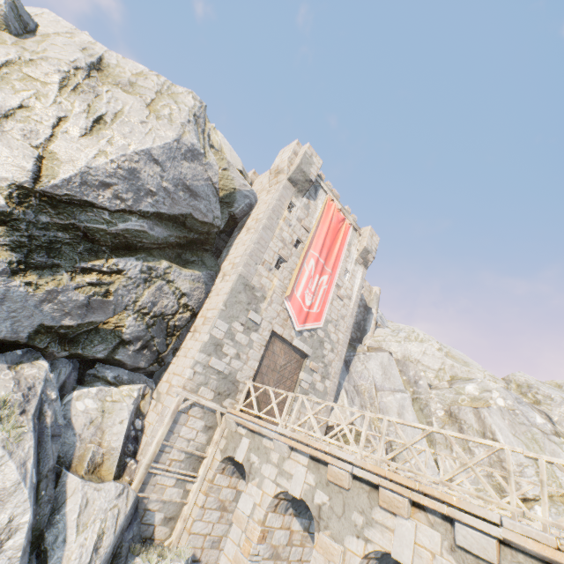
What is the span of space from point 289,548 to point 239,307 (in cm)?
844

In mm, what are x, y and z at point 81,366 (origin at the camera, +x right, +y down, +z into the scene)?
(-7226, 3033, 10164)

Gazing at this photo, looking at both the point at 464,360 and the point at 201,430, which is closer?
the point at 201,430

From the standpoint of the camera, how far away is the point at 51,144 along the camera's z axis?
8.41 m

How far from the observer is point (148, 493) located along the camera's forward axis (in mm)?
9422

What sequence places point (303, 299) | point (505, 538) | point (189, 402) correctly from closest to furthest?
point (505, 538) → point (189, 402) → point (303, 299)

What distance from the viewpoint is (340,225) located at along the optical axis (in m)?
18.6

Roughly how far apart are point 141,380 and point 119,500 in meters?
4.17

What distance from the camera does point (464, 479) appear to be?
29.0 ft

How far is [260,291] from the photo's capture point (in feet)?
44.7

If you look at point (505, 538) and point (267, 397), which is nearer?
point (505, 538)

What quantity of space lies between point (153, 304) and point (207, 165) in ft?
22.5

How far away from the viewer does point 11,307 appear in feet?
24.5

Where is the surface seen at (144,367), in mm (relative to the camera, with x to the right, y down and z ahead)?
(-5444, 3378, 11203)

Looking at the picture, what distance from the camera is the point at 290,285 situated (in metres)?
14.7

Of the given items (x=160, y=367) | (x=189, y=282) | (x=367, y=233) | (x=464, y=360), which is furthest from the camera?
(x=464, y=360)

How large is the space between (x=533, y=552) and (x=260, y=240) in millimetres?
12499

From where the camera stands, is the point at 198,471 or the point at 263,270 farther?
the point at 263,270

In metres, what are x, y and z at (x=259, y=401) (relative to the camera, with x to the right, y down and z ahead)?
(-1.05, 5.56, 13.13)

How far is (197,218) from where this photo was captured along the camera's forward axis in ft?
42.4

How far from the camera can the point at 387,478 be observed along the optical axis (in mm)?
6605

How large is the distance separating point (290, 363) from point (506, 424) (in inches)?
637

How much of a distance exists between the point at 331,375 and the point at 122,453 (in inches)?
431
